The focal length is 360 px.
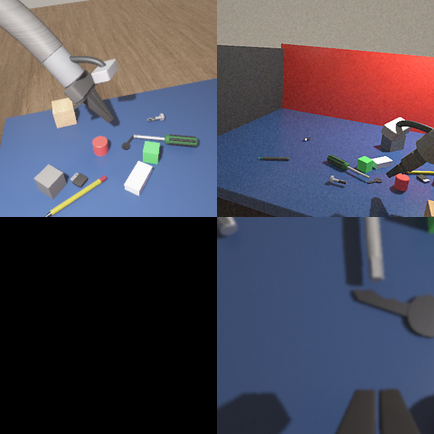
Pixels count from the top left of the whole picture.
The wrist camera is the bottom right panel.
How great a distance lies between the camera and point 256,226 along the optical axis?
0.179 metres

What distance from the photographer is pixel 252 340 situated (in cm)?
16.6

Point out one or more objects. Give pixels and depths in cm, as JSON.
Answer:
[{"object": "key", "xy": [413, 312], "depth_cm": 16.3}]

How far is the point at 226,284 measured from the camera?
6.81 inches

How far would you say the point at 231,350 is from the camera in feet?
0.544
